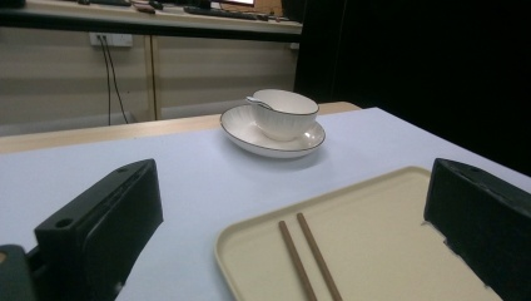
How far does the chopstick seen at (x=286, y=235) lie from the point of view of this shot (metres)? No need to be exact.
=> 0.29 m
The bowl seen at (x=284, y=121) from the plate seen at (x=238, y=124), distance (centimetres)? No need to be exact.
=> 11 cm
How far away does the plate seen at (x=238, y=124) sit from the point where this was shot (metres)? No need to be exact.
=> 0.49 m
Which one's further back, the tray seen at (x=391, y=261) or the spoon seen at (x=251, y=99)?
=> The spoon
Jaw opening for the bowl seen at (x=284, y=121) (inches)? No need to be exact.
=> 4 in
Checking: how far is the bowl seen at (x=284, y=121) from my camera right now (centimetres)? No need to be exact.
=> 42 cm
